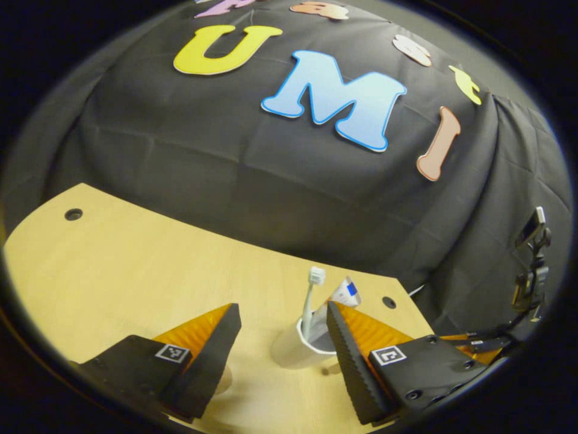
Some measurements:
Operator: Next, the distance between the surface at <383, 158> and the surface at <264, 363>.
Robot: around 67.7 centimetres
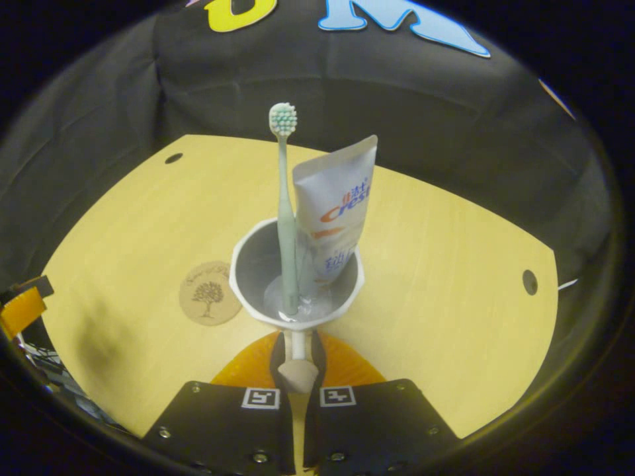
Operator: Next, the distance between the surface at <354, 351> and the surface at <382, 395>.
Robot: around 5.0 centimetres
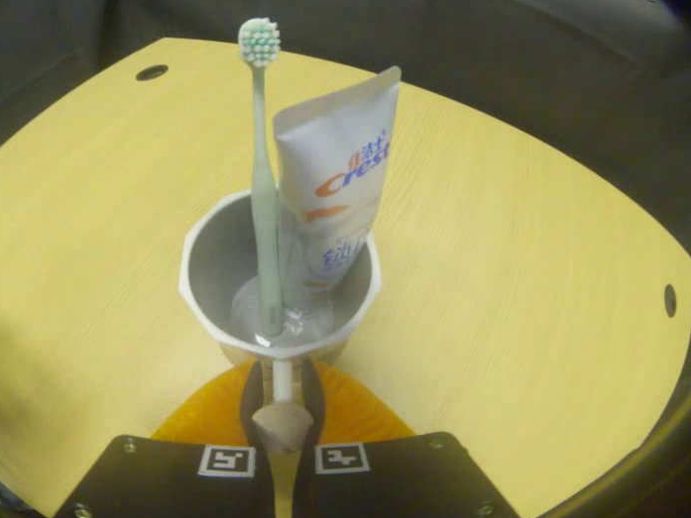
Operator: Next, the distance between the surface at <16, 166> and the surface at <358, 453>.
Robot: around 57.8 centimetres
